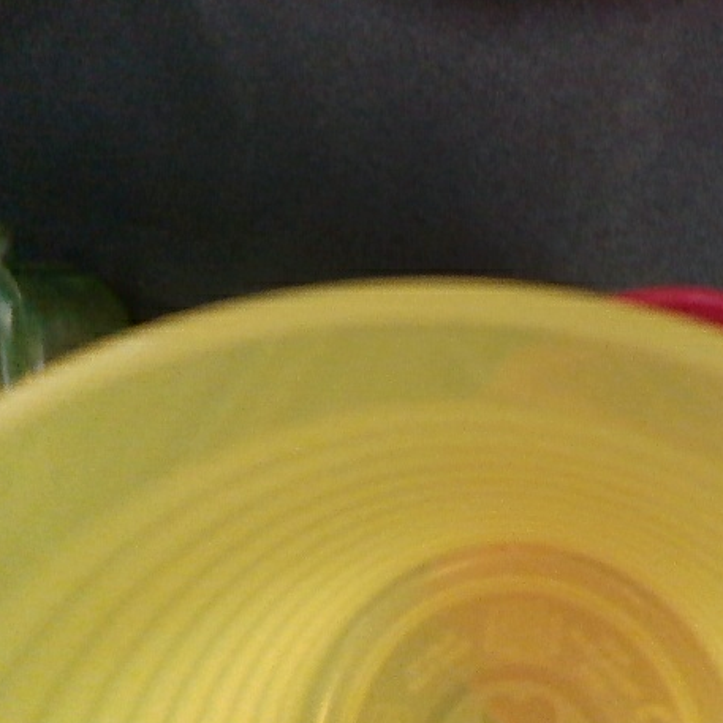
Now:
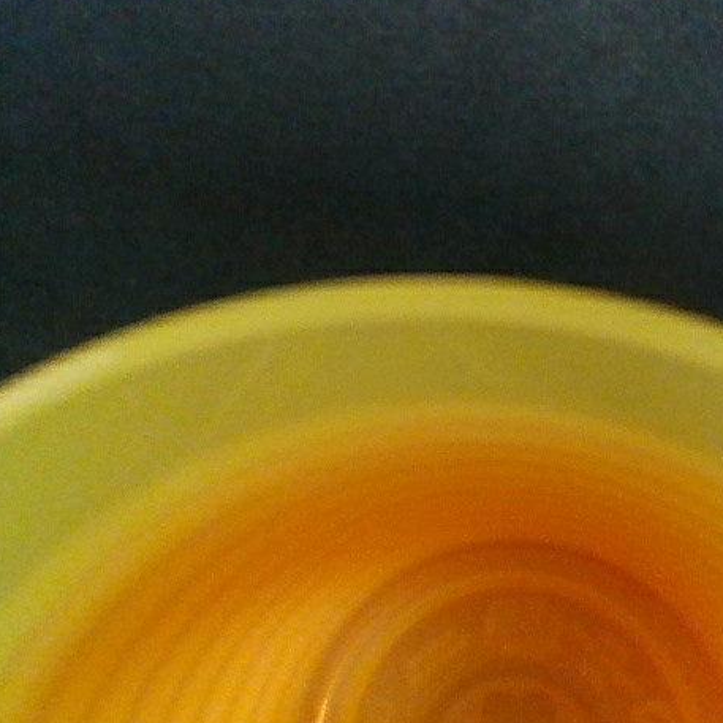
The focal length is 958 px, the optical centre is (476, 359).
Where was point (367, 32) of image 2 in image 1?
[488, 113]
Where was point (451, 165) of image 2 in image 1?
[536, 199]
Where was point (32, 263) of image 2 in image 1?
[269, 247]
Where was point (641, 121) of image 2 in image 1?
[657, 178]
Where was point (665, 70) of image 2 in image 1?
[674, 147]
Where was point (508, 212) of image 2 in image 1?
[570, 231]
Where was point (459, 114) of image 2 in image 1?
[543, 168]
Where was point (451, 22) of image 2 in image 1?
[541, 110]
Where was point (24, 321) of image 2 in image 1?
[262, 283]
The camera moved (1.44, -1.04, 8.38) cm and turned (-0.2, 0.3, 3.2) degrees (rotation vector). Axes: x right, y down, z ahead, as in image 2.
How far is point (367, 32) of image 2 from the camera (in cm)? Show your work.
Same point in image 1: (488, 113)
Lens distortion: small
Without the rotation = (488, 113) rotated by (0.2, -0.3, -3.2) degrees = (469, 109)
Shift in x = 469 - 367 = 102 px
Pixels from centre = 469 - 476 = -7 px
Depth = (focal length * move right - pixels from centre * move ahead) / shift = (958 * 1.44 - (-7) * 8.38) / 102 = (1379.52 - (-58.66)) / 102 = 1438.18 / 102 = 14.1 cm
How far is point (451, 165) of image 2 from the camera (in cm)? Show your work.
Same point in image 1: (536, 199)
Lens distortion: small
Without the rotation = (536, 199) rotated by (0.2, -0.3, -3.2) degrees = (522, 193)
Shift in x = 522 - 451 = 71 px
Pixels from centre = 522 - 476 = 46 px
Depth = (focal length * move right - pixels from centre * move ahead) / shift = (958 * 1.44 - 46 * 8.38) / 71 = (1379.52 - 385.48) / 71 = 994.04 / 71 = 14.0 cm
